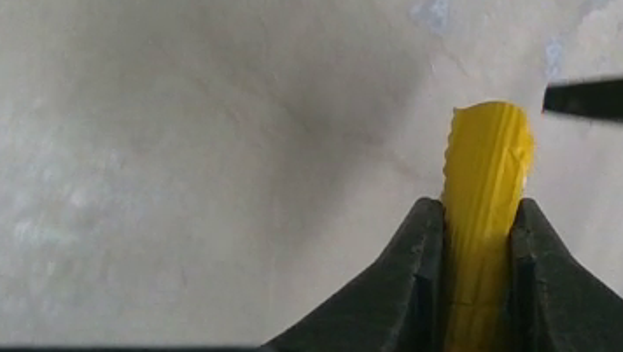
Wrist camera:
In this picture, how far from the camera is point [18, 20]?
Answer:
18.5 cm.
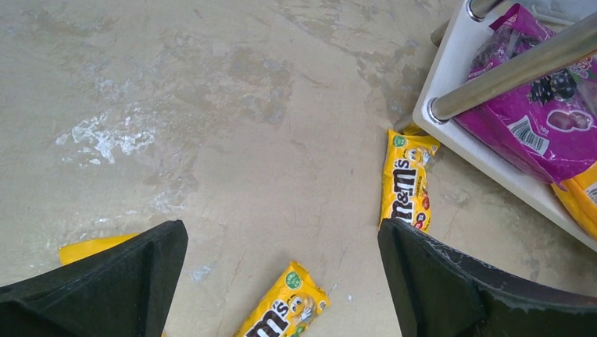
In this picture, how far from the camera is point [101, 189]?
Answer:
29.5 cm.
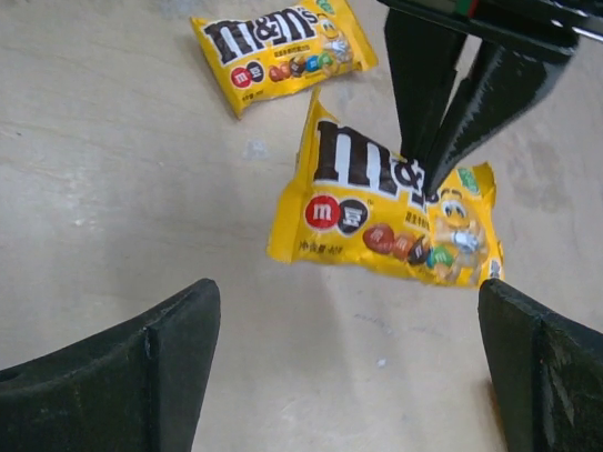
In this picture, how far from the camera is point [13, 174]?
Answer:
24.5 cm.
